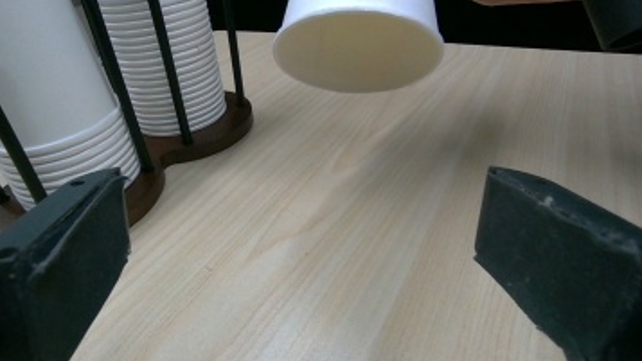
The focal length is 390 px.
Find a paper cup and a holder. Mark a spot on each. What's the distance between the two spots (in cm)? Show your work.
Paper cup: at (356, 42), depth ≈ 16.5 cm
Holder: at (160, 149), depth ≈ 27.2 cm
Difference across the image ≈ 12.2 cm
Depth difference = 27.2 - 16.5 = 10.7 cm
Total distance = √(difference across the image² + depth difference²) = √(12.2² + 10.7²) = 16.2 cm
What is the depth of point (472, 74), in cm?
35.6
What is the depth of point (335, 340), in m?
0.152
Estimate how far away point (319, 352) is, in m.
0.149
